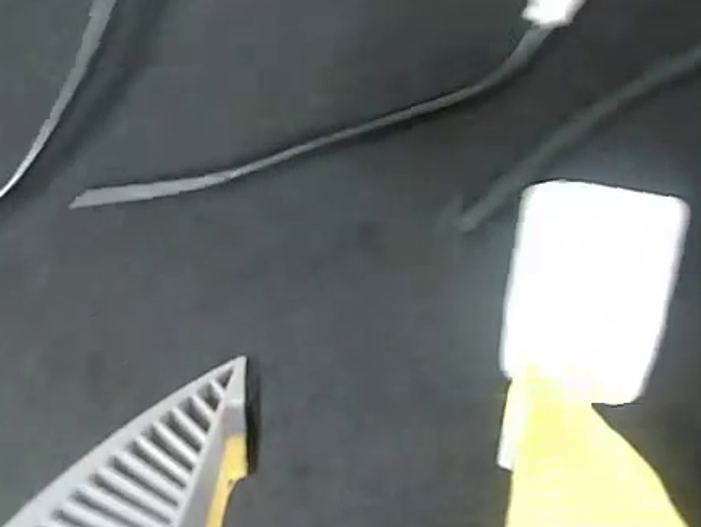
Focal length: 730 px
The camera sees the point at (244, 394) at a depth of 11cm.
The picture puts the point at (257, 100) at a depth of 18cm.
From the viewpoint of this photo, the point at (592, 110) is 18cm away.
Relative to the camera, the point at (16, 21) sits at a depth of 18cm.
The point at (414, 242) is at a depth of 19cm.
The depth of the point at (265, 170) is 19cm.
Along the camera's viewing axis, the point at (28, 390) is 20cm out.
